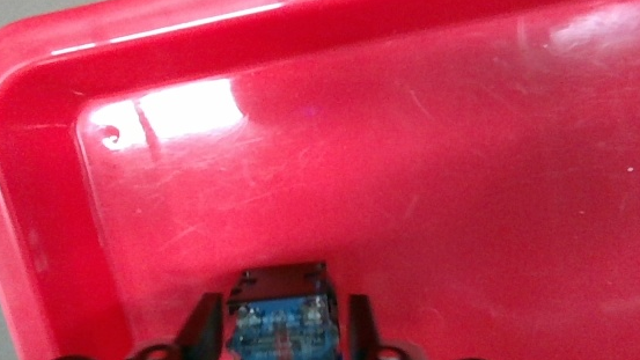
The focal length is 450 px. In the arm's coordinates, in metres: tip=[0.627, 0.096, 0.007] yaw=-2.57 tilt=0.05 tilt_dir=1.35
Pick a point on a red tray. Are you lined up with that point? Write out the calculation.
Red tray: pixel (436, 112)
Where the gripper would land: (284, 336)
Offset right in the image ≈ 0.056 m
Offset up in the image ≈ 0.081 m
Image right, in the arm's axes = (cos(yaw), sin(yaw)) = (cos(-2.57), sin(-2.57)) = (-0.841, -0.541)
Image up, in the arm's axes = (-sin(yaw), cos(yaw)) = (0.541, -0.841)
Move = offset right × image right + offset up × image up = 0.056 × (-0.841, -0.541) + 0.081 × (0.541, -0.841) = (-0.003, -0.098) m
New position = tip + move = (0.627, 0.096) + (-0.003, -0.098) = (0.624, -0.002) m
Length of the move = √((-0.003)² + (-0.098)²) = 0.098 m
Lined up (within 0.02 m)? 0.098 ≥ 0.02, so no
